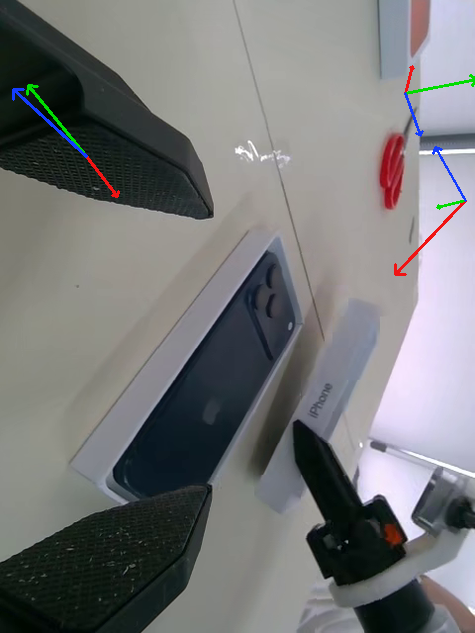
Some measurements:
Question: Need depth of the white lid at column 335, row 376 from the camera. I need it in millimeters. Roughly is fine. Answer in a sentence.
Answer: The camera sees the white lid at column 335, row 376 at a depth of 305 millimeters.

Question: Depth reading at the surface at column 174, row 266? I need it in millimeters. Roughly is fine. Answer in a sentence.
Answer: Measured from the camera, the surface at column 174, row 266 is 202 millimeters away.

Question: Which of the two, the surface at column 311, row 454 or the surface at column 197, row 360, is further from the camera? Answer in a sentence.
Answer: Comparing the surface at column 197, row 360 and the surface at column 311, row 454, the more distant object is the surface at column 311, row 454.

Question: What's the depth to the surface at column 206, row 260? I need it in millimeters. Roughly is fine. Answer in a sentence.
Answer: The surface at column 206, row 260 is at a depth of 223 millimeters.

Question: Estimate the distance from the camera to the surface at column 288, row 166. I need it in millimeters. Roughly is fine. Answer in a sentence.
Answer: Measured from the camera, the surface at column 288, row 166 is 278 millimeters away.

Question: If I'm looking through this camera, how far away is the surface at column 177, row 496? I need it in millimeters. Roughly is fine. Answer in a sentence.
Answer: The camera's distance to the surface at column 177, row 496 comes out to 98 millimeters.

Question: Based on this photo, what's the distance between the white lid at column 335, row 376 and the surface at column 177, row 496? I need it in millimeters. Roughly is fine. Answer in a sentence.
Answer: The surface at column 177, row 496 lies at a distance from the white lid at column 335, row 376 of about 226 millimeters.

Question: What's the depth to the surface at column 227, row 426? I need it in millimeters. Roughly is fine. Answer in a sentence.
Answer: From the lens, the surface at column 227, row 426 is about 233 millimeters away.

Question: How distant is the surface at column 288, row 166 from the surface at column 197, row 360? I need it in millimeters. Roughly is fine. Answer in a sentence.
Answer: The surface at column 288, row 166 lies at a distance from the surface at column 197, row 360 of about 165 millimeters.

